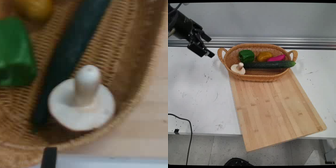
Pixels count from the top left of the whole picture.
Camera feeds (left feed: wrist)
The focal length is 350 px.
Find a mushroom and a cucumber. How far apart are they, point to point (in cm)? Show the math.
Mushroom: pixel (82, 106), depth ≈ 40.4 cm
Cucumber: pixel (84, 27), depth ≈ 42.6 cm
Offset across the image ≈ 9.5 cm
Depth offset = 42.6 - 40.4 = 2.2 cm
Total distance = √(offset across the image² + depth offset²) = √(9.5² + 2.2²) = 9.8 cm
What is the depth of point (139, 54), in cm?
45.1
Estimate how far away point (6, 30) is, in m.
0.437
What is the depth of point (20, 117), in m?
0.455
